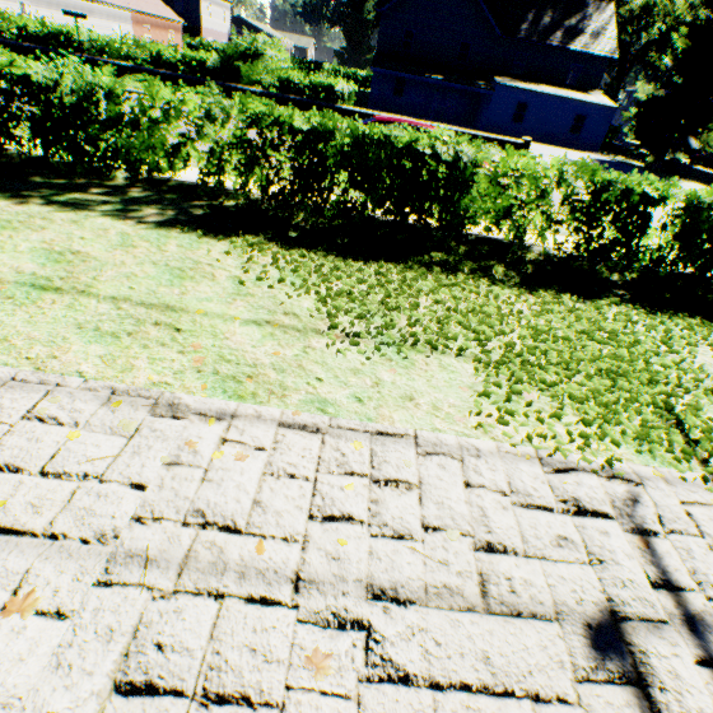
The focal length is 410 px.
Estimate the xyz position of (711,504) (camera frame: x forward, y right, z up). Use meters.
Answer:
(3.45, 3.02, -1.25)

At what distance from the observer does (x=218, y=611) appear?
7.49ft

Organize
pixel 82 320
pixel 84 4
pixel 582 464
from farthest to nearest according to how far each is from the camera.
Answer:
pixel 84 4
pixel 82 320
pixel 582 464

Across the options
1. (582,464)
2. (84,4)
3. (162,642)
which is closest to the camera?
(162,642)

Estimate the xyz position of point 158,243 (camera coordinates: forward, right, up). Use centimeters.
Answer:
(588, -285, 164)

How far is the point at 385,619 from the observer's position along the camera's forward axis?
2375 mm

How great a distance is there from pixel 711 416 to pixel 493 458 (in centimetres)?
290

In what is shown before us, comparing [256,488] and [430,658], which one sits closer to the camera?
[430,658]

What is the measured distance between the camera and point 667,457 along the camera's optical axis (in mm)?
3854

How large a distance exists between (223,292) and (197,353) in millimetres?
1286

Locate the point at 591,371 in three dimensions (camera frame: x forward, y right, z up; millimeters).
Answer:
(4908, 2863, -166)

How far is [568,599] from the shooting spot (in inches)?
103

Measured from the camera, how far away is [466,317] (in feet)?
17.7

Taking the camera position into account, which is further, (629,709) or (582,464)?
(582,464)

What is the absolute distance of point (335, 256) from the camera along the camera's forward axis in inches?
252

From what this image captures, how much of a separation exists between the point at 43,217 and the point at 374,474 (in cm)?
624

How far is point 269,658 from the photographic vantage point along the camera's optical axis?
7.05 feet

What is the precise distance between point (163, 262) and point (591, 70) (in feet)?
146

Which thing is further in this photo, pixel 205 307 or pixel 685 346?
pixel 685 346

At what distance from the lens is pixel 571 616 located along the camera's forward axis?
254 centimetres

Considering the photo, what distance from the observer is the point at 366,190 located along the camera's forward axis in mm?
7169

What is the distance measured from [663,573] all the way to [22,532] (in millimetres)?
4148

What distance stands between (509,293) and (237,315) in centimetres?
419
